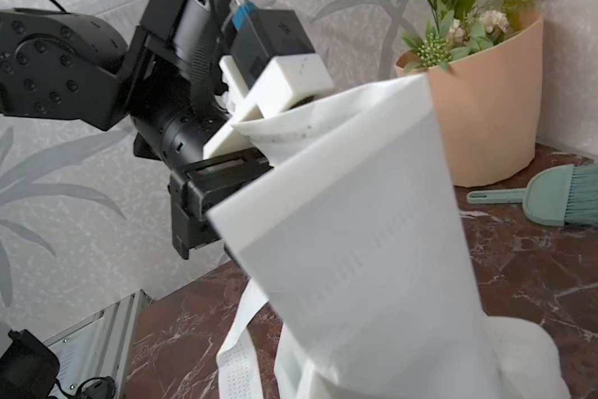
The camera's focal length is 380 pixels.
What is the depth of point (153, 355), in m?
0.541
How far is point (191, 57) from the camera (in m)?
0.251
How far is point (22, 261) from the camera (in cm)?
62.2
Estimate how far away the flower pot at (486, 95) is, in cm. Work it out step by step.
Actual span ≈ 17.4 cm
Edges: (485, 50), (514, 173)
Apparent span = √((514 − 485)² + (173 − 50)²) = 126 px
Depth = focal length × actual span ÷ apparent span = 380 × 17.4 ÷ 126 = 52.5 cm
